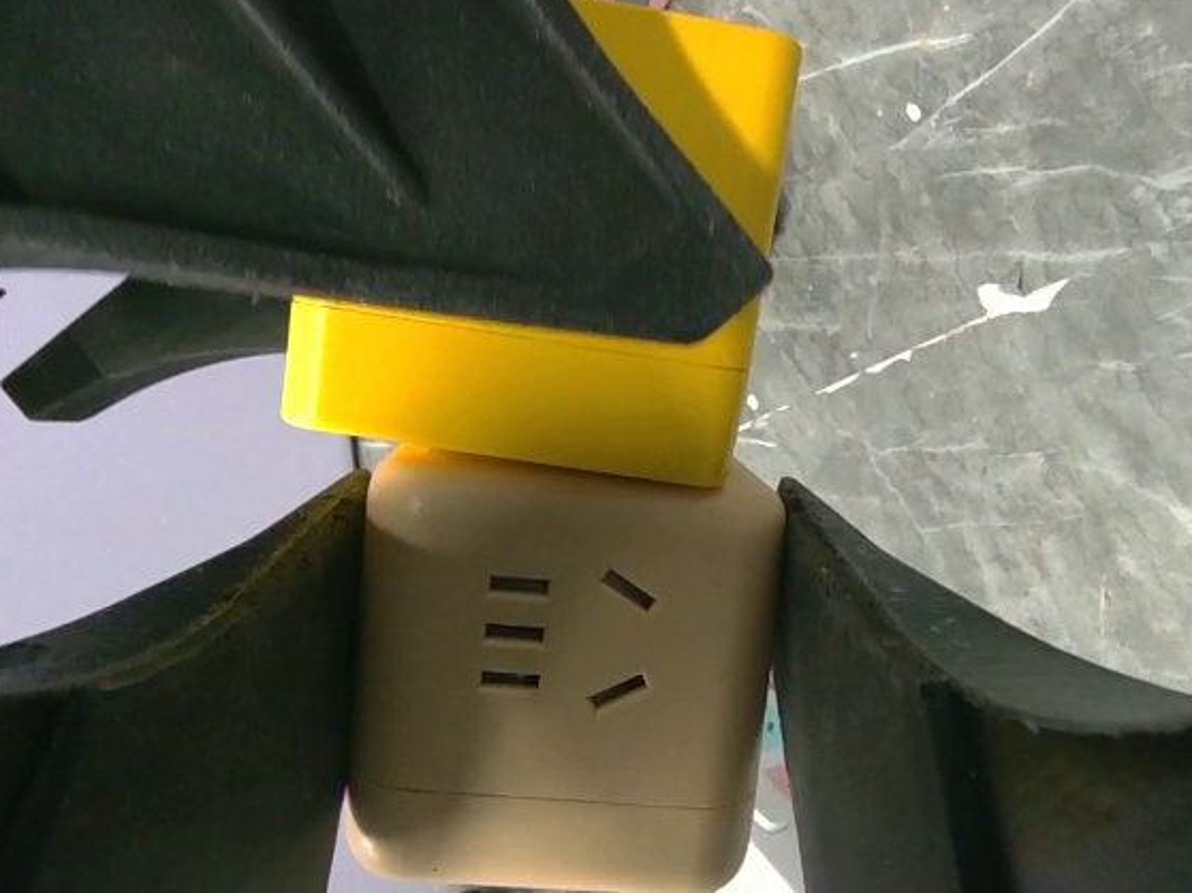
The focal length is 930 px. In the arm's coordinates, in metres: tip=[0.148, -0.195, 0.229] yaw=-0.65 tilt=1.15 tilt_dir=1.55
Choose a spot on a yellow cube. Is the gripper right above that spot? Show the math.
Yellow cube: at (537, 381)
Spot straight below the gripper: (1167, 422)
Offset right in the image ≈ 0.023 m (as if seen from straight overhead; perspective puts the point's pixel left of the landing spot)
Offset up in the image ≈ 0.020 m
Image right, in the arm's axes = (cos(yaw), sin(yaw)) = (cos(-0.65), sin(-0.65)) = (0.796, -0.605)
Image up, in the arm's axes = (-sin(yaw), cos(yaw)) = (0.605, 0.796)
Move = offset right · image right + offset up · image up = 0.023 · (0.796, -0.605) + 0.020 · (0.605, 0.796) = (0.030, 0.002) m
Goal = tip + move = (0.148, -0.195) + (0.030, 0.002) = (0.178, -0.193) m
Distance to move = √(0.030² + 0.002²) = 0.030 m
Lined up (within 0.02 m)? 0.030 ≥ 0.02, so no
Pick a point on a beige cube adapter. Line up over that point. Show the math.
Beige cube adapter: at (565, 691)
Spot straight below the gripper: (1167, 422)
Offset right in the image ≈ 0.025 m (as if seen from straight overhead; perspective puts the point's pixel left of the landing spot)
Offset up in the image ≈ -0.020 m
Image right, in the arm's axes = (cos(yaw), sin(yaw)) = (cos(-0.65), sin(-0.65)) = (0.796, -0.605)
Image up, in the arm's axes = (-sin(yaw), cos(yaw)) = (0.605, 0.796)
Move = offset right · image right + offset up · image up = 0.025 · (0.796, -0.605) + (-0.020) · (0.605, 0.796) = (0.008, -0.031) m
Goal = tip + move = (0.148, -0.195) + (0.008, -0.031) = (0.156, -0.226) m
Distance to move = √(0.008² + (-0.031)²) = 0.032 m
Already lined up (within 0.02 m)? 0.032 ≥ 0.02, so no
